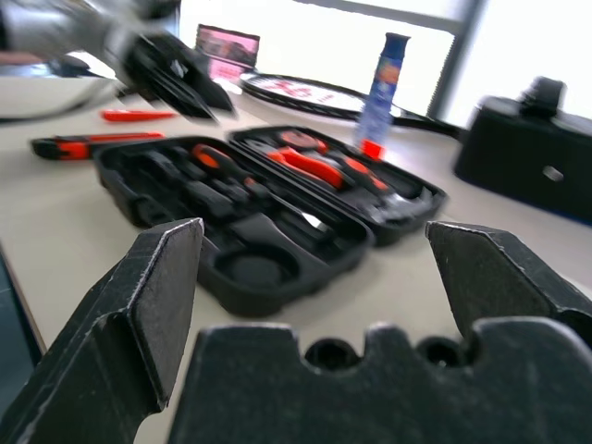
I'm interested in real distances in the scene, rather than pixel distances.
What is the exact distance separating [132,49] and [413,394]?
1.225 feet

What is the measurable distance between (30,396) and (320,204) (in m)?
0.28

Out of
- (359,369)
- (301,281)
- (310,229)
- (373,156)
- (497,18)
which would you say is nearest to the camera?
(359,369)

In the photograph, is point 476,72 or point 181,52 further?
point 476,72

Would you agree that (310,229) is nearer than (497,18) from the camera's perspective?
Yes

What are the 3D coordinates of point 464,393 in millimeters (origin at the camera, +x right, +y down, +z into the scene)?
(20, 21, 42)

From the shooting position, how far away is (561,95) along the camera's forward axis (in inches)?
17.03

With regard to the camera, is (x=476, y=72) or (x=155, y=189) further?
(x=476, y=72)

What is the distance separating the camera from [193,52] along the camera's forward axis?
34.5 centimetres

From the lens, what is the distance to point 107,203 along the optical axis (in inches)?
12.03

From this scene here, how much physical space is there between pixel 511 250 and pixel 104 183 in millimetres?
319

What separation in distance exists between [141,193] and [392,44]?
0.37 metres

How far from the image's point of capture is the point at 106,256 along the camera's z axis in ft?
0.82

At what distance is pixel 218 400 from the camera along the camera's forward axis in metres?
0.04

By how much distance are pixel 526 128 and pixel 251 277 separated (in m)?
0.38

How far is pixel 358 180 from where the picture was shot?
38.3 cm

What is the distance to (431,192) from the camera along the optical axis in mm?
388

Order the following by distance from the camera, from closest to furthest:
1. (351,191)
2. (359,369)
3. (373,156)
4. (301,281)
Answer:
(359,369), (301,281), (351,191), (373,156)

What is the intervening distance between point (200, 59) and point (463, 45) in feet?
2.08

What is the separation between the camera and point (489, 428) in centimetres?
3.8

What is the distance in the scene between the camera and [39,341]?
0.627 ft

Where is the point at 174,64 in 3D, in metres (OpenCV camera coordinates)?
(-0.108, -0.141, 0.339)

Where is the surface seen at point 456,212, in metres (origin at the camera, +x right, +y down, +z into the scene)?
(0.184, -0.005, 0.406)
